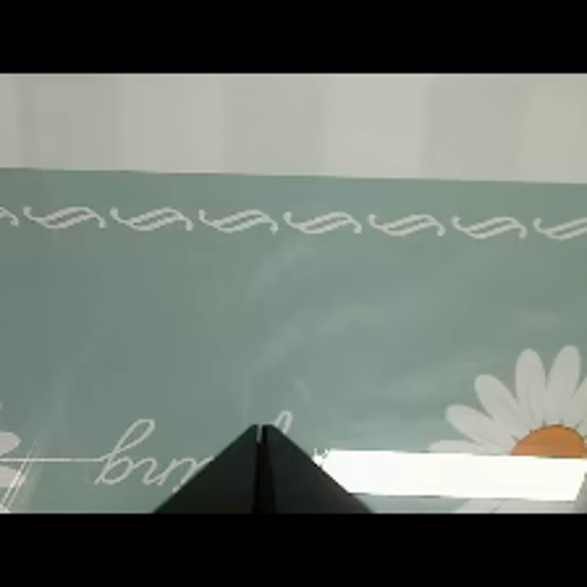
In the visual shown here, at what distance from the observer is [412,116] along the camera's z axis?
0.25 meters

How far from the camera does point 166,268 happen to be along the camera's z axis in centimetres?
27.2

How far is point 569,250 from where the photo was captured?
0.28m

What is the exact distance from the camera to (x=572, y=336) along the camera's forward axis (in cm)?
29.5

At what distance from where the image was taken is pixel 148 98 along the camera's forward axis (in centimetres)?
24.5

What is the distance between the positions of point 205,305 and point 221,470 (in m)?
0.13

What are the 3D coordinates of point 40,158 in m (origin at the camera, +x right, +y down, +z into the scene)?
(-0.090, -0.070, 0.251)

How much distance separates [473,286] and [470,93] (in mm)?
86

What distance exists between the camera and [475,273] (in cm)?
28.1

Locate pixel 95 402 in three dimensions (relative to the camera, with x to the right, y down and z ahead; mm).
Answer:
(-78, 37, 294)

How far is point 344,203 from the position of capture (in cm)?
26.5

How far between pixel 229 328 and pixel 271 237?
0.05m

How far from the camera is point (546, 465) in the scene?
32.2 cm

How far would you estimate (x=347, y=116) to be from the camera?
0.826ft

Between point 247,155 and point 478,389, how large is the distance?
16.2cm

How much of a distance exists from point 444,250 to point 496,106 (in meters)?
0.06

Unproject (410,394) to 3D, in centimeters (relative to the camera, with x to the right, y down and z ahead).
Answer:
(7.8, 3.4, 30.3)

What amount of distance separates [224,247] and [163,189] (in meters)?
0.04
